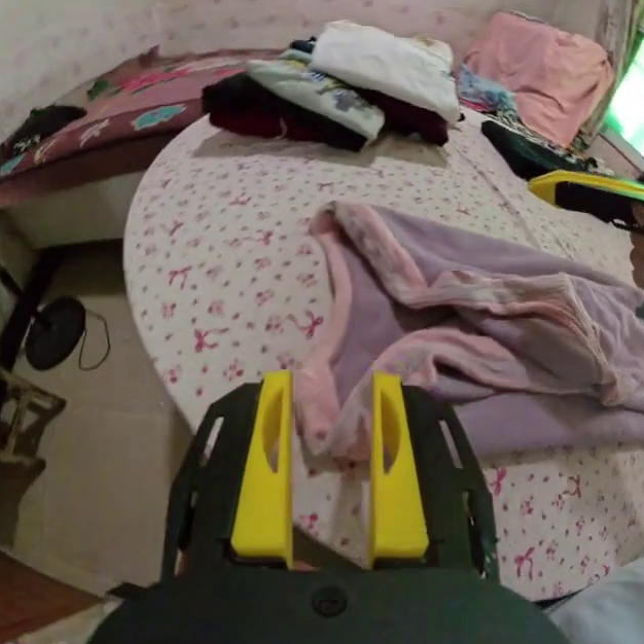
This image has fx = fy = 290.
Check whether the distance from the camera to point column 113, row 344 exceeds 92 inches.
no
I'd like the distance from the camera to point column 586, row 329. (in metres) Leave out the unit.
0.222
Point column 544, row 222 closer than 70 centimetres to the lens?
yes
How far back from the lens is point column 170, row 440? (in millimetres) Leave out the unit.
867
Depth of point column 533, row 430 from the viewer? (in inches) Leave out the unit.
7.7
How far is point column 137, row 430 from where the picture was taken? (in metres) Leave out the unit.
0.868
